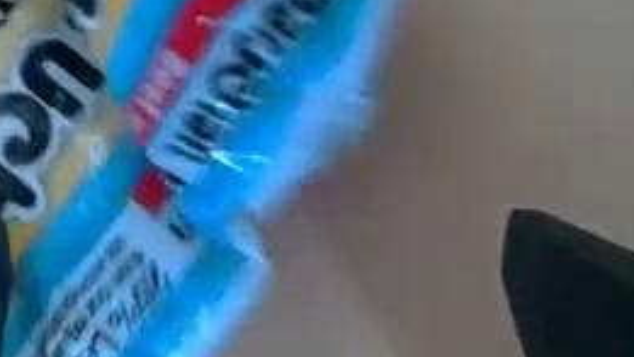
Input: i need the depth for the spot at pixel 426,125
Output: 14.3 centimeters
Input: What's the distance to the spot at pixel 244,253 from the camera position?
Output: 11.7 centimeters
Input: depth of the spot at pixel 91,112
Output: 11.8 centimeters
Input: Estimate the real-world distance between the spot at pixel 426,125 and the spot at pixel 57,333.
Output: 7.1 centimeters
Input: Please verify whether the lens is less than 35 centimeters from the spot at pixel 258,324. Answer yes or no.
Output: yes
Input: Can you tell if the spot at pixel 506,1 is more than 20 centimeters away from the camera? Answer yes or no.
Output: no
